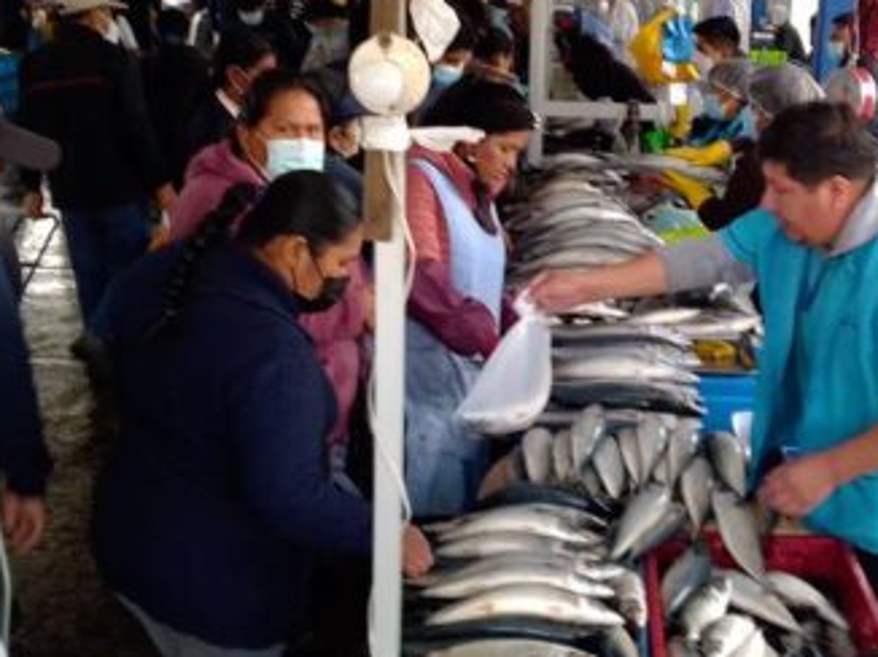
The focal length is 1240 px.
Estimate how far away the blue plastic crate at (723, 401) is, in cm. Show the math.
Opposite edges: (726, 372), (726, 431)
Real span ≈ 19.6 cm
Span in the image = 431 - 372 = 59 px
Distance = focal length * real span / span in the image = 1240 * 19.6 / 59 = 411.9 cm
